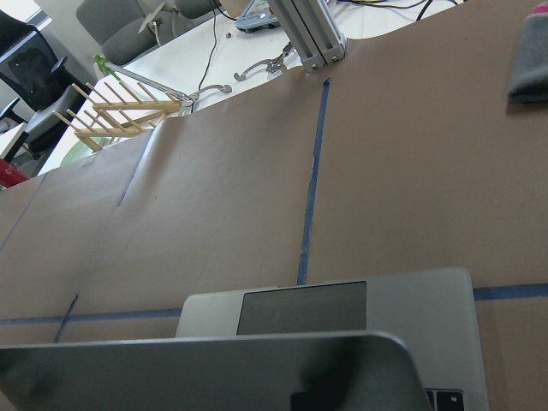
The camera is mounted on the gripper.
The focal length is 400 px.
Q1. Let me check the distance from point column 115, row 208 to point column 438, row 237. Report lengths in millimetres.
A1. 567 millimetres

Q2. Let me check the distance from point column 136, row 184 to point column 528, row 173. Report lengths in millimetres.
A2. 609 millimetres

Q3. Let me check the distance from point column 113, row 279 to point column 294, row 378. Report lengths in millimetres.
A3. 497 millimetres

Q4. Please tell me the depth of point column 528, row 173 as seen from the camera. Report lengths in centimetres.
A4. 34.0 centimetres

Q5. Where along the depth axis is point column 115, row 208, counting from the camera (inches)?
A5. 28.2 inches

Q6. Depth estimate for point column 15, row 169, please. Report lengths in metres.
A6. 1.245 metres

